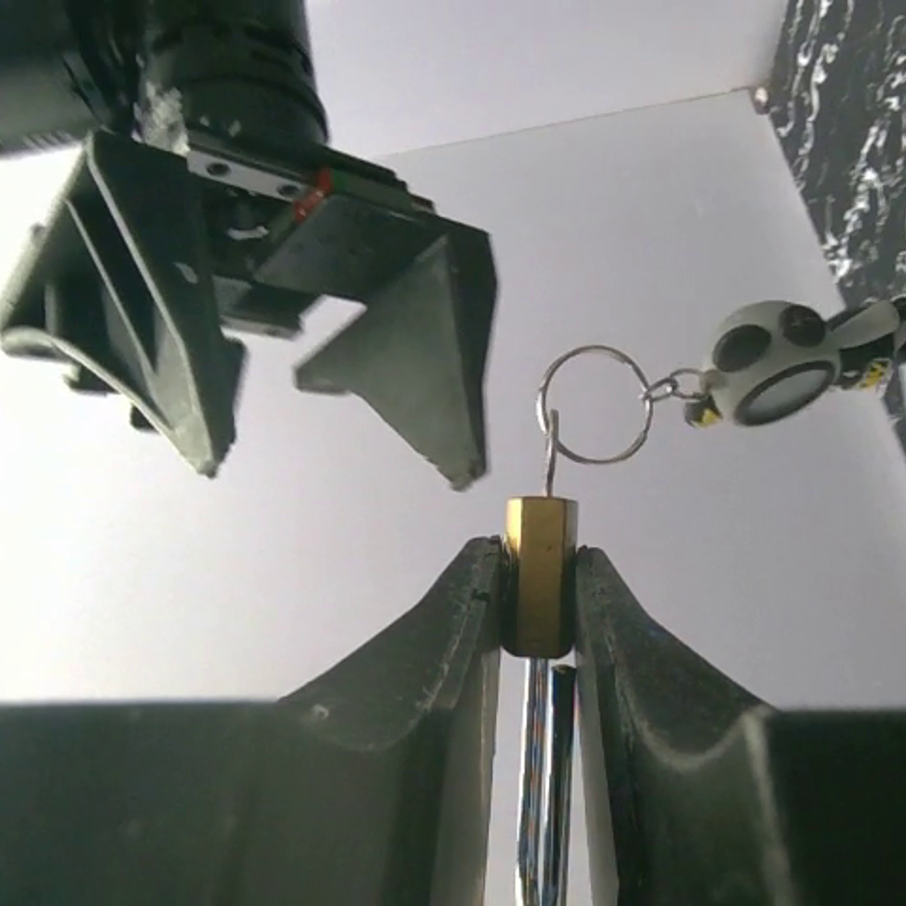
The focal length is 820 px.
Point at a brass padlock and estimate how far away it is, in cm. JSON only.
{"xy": [538, 527], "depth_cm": 13.0}
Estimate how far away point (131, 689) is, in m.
0.79
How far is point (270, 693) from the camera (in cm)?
77.8
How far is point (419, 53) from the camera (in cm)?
87.9
